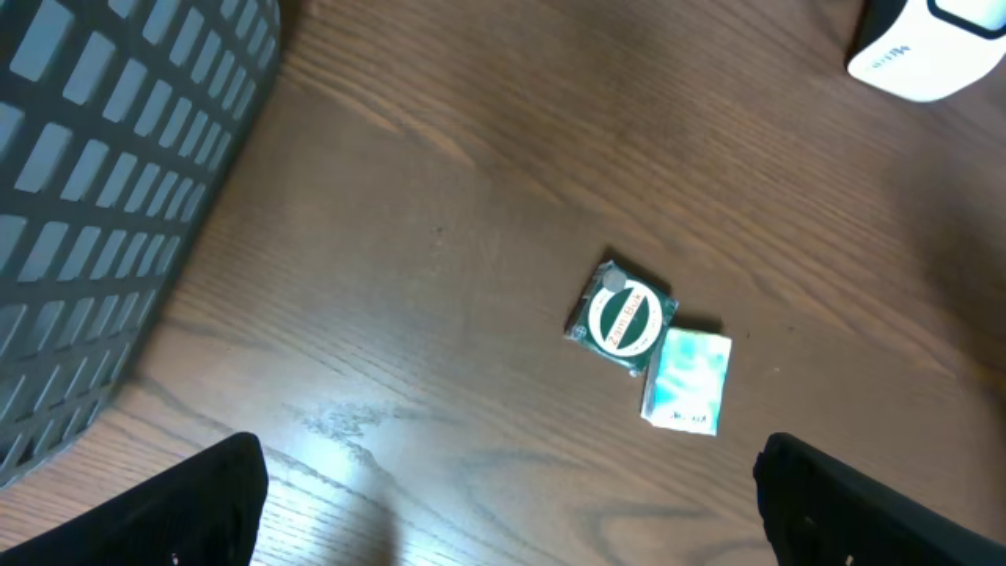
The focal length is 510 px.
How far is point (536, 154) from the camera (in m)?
0.396
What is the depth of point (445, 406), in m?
0.385
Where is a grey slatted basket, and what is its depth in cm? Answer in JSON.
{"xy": [137, 77], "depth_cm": 21.0}
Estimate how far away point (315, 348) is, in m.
0.375
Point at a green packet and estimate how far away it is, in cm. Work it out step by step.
Position in the image: (620, 319)
Endpoints: (582, 296), (659, 338)
Size in the image = sqrt((659 - 582)^2 + (338 - 296)^2) = 88 px
Physical size ≈ 6.6 cm
Depth = focal length * physical size / size in the image = 510 * 6.6 / 88 = 38.2 cm
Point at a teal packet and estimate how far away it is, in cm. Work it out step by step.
Position in the image: (682, 398)
Endpoints: (677, 430), (694, 332)
Size in the image = sqrt((694 - 677)^2 + (430 - 332)^2) = 99 px
Physical size ≈ 7.3 cm
Depth = focal length * physical size / size in the image = 510 * 7.3 / 99 = 37.6 cm
